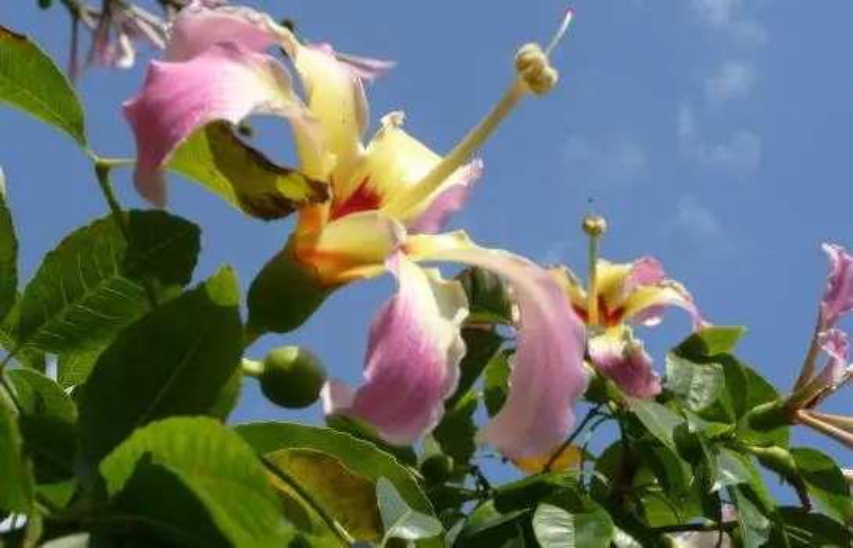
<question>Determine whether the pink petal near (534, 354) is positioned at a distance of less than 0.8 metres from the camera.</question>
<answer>Yes</answer>
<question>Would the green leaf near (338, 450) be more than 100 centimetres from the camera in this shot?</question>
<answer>No</answer>
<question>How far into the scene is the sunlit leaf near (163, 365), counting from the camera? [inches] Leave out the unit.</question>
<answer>20.0</answer>
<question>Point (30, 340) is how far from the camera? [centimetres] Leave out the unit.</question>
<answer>58.7</answer>
